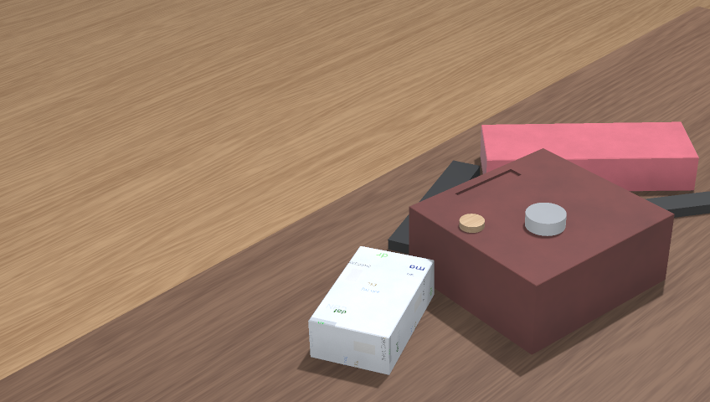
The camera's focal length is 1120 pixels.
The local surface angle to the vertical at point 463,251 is 0 deg.
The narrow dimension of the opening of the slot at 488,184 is 1.5 centimeters.
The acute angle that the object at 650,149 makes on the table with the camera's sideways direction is 1 deg.
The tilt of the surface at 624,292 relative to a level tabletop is 90 deg.
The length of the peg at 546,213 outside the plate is 1.3 centimeters.
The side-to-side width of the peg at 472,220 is 2.3 centimeters.
